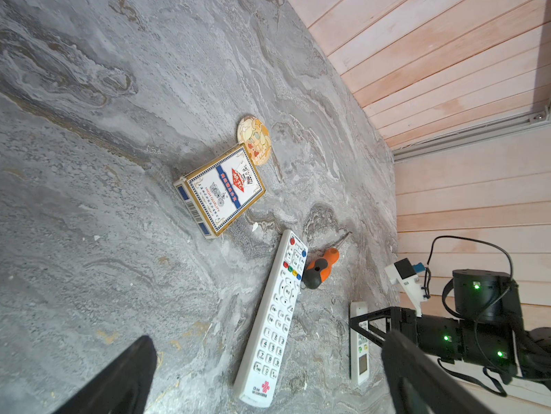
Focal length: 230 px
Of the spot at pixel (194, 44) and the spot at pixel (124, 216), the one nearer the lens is the spot at pixel (124, 216).
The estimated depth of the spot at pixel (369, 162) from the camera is 62.2 centimetres.
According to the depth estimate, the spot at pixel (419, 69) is 56.9 centimetres from the camera.
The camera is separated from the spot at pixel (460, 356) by 33.9 centimetres.
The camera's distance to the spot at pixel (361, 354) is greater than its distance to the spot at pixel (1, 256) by 31.8 centimetres.
